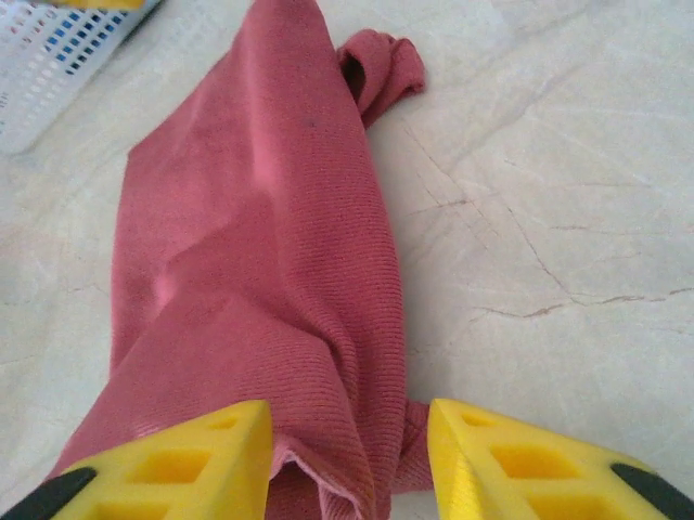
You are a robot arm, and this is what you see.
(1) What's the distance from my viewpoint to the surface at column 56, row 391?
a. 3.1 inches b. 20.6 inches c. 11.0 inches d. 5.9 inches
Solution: c. 11.0 inches
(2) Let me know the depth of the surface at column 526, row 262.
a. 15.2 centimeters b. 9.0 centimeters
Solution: a. 15.2 centimeters
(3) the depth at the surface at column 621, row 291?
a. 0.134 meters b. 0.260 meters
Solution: a. 0.134 meters
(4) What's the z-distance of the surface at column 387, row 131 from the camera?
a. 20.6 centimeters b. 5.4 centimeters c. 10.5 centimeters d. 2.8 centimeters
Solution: a. 20.6 centimeters
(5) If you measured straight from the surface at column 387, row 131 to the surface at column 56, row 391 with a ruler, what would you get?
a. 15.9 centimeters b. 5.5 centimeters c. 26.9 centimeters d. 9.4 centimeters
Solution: c. 26.9 centimeters
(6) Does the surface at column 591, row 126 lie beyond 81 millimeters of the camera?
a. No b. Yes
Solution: b. Yes
